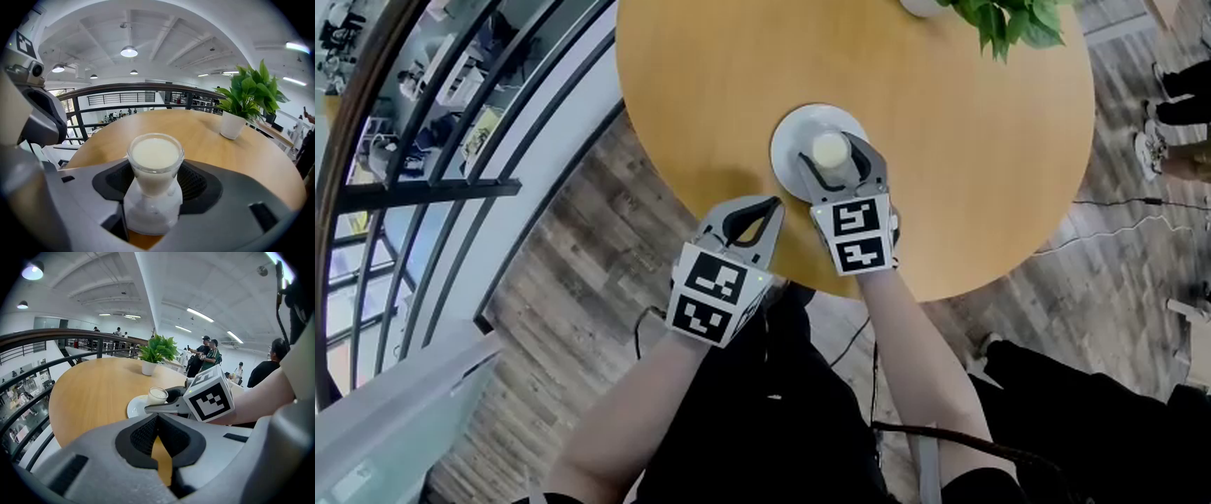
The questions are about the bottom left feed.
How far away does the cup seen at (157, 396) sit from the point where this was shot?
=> 192 millimetres, roughly.
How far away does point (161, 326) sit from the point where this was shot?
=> 4947 millimetres, roughly.
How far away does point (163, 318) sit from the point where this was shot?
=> 4434 millimetres, roughly.
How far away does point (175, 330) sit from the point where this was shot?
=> 4984 millimetres, roughly.
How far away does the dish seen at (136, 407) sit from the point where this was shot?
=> 220 millimetres, roughly.
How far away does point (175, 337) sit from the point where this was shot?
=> 5149 millimetres, roughly.
